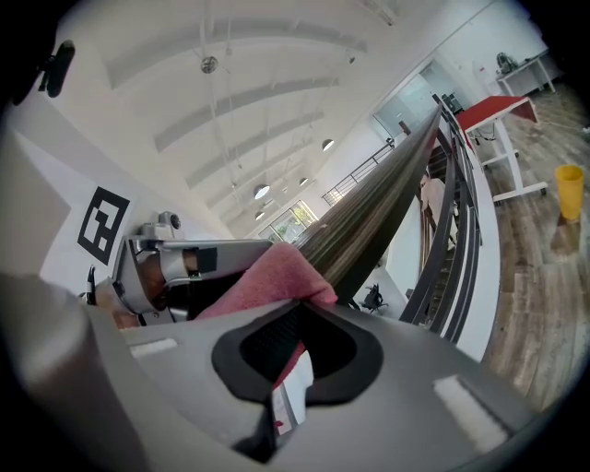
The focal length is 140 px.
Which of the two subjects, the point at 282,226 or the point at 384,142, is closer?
the point at 384,142

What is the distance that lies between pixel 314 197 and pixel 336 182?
4.580 feet

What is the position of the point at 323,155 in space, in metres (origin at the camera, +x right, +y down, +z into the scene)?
(0.968, -3.347, 5.442)

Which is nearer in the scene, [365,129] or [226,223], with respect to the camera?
[365,129]

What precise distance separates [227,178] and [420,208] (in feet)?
15.761

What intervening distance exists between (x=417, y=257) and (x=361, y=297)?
2.009m

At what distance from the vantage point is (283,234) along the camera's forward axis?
20.952 ft

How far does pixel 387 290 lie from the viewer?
333.8cm

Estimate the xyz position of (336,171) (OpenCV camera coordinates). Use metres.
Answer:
(1.599, -2.754, 5.697)

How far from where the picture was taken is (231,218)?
5422 millimetres

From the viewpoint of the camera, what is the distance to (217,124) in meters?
2.025

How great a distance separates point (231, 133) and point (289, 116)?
65.83 inches

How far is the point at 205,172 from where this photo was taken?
2.775 m

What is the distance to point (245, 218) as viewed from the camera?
18.296 ft

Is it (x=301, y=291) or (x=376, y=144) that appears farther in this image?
(x=376, y=144)

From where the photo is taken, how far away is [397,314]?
2.627 meters

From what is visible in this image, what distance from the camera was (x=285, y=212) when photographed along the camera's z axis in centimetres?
655.0
